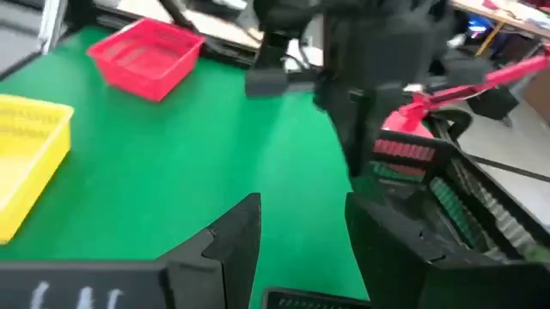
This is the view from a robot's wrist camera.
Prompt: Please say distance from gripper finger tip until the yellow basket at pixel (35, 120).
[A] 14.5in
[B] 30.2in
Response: A

